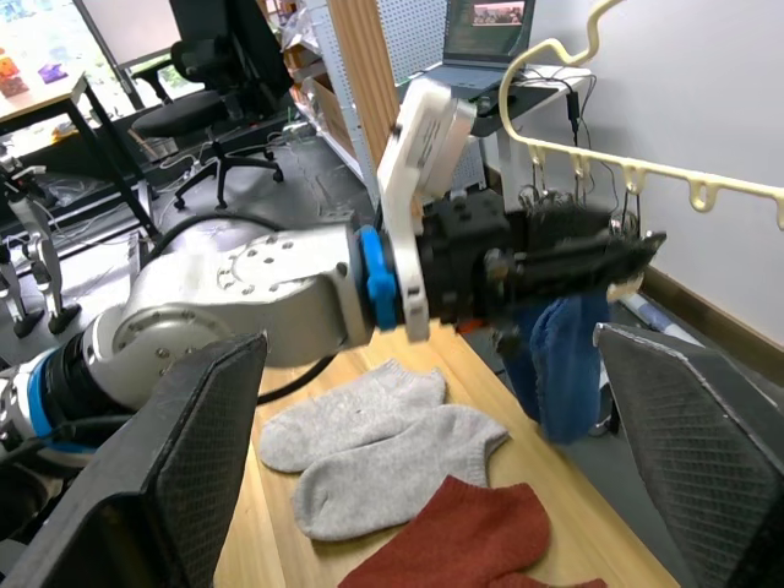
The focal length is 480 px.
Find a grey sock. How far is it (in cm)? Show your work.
Pixel: (363, 490)
Edges: (298, 520), (502, 428)
Size in the image = √((502 - 298)² + (520 - 428)²) = 224 px
True size ≈ 18.0 cm
Depth = focal length × true size / size in the image = 480 × 18.0 / 224 = 38.6 cm
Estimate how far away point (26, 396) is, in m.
0.249
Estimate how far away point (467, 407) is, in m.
0.421
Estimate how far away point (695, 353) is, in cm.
7.8
